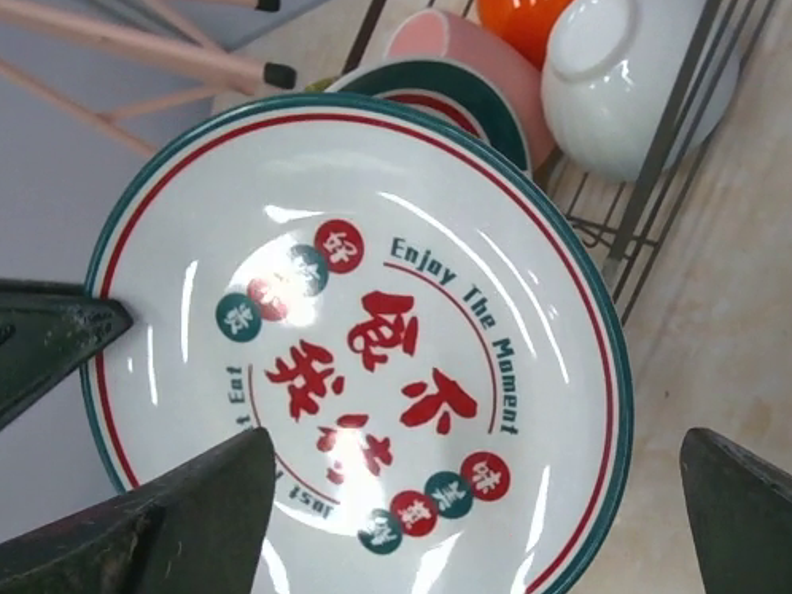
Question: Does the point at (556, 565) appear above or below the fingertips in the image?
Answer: below

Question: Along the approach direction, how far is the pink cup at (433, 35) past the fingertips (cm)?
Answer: roughly 31.0 cm

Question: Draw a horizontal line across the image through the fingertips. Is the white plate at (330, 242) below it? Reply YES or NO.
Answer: NO

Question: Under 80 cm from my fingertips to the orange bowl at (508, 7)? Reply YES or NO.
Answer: YES

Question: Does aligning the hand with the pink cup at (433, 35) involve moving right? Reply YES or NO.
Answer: NO

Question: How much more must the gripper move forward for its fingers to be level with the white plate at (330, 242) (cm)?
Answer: roughly 9.8 cm

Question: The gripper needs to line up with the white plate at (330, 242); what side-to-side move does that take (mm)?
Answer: left: 52 mm

